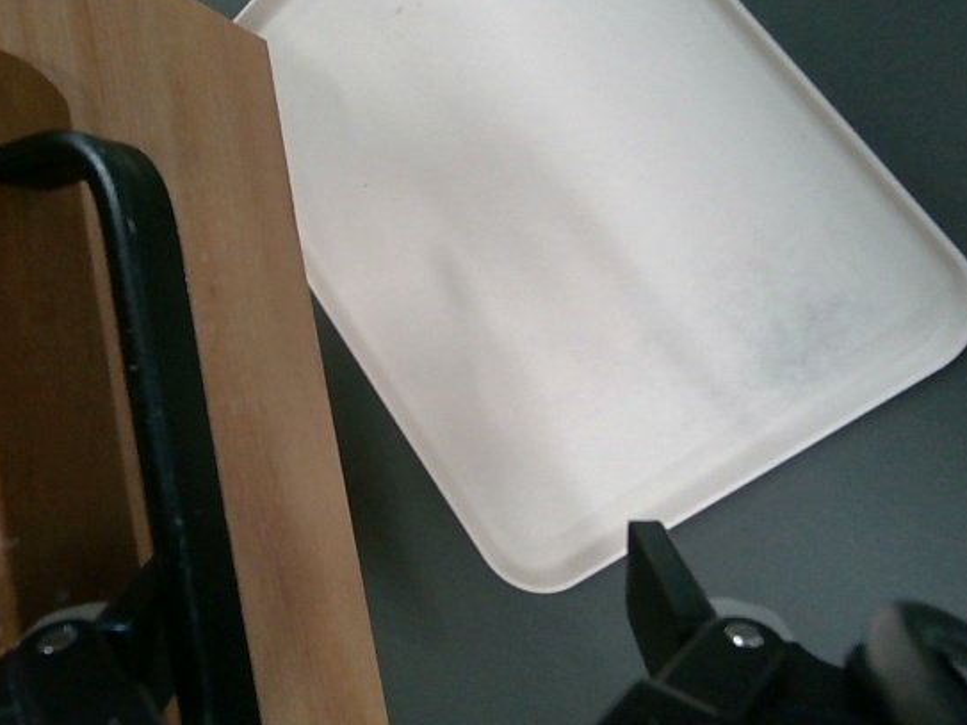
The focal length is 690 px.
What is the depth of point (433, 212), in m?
0.388
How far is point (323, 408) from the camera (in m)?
0.231
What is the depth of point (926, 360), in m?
0.304
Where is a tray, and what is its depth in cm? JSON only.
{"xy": [617, 266], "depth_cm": 35.3}
